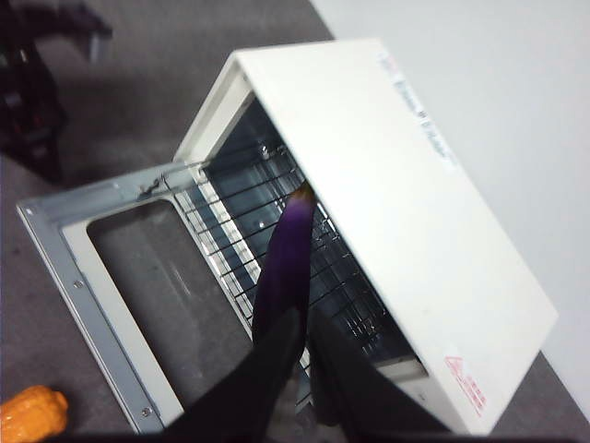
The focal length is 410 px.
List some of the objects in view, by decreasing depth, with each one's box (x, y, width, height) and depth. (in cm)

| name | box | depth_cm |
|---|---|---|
| white toaster oven | [18, 40, 538, 394] | 43.6 |
| orange pumpkin | [0, 386, 68, 57] | 30.4 |

